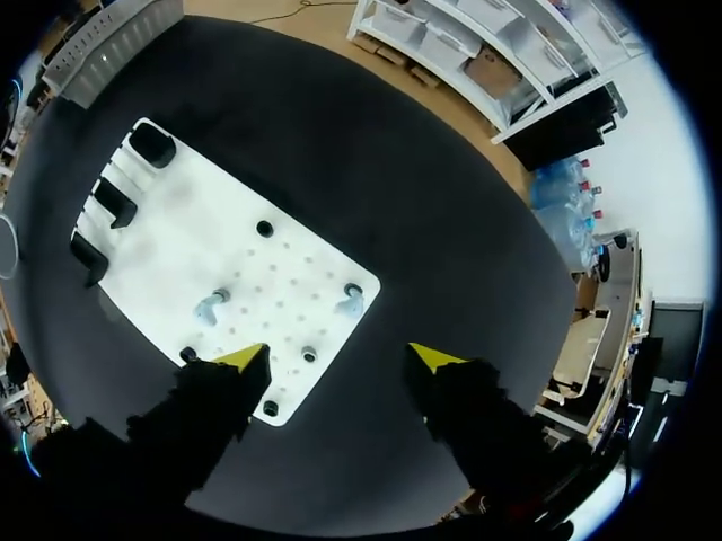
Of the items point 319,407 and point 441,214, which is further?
point 441,214

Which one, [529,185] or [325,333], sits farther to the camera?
[529,185]

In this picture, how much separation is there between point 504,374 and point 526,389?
0.09m

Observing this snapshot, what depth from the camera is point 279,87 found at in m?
0.18

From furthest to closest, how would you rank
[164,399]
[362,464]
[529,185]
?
1. [529,185]
2. [362,464]
3. [164,399]

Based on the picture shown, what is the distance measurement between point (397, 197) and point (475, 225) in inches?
3.64

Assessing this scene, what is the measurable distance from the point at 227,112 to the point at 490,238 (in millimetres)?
296

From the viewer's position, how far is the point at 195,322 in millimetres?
157

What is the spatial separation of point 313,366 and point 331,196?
0.453 ft

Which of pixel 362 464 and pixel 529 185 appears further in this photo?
pixel 529 185

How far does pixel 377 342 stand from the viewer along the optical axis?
19.3cm

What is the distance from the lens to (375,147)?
0.20 m

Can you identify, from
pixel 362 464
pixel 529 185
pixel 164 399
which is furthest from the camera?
pixel 529 185

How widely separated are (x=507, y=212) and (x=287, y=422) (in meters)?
0.32

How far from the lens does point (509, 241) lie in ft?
0.76

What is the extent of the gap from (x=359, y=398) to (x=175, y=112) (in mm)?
332

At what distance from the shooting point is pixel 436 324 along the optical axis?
0.21 meters

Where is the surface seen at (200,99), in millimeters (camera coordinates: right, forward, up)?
(-147, 163, 164)

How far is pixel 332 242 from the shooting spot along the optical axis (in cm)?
18.8

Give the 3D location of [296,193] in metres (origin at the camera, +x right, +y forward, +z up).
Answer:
(-0.040, 0.183, 0.056)

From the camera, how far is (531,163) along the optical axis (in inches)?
45.71

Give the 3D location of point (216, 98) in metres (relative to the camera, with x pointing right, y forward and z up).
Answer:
(-0.129, 0.167, 0.163)

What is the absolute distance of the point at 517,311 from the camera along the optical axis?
23.4 centimetres
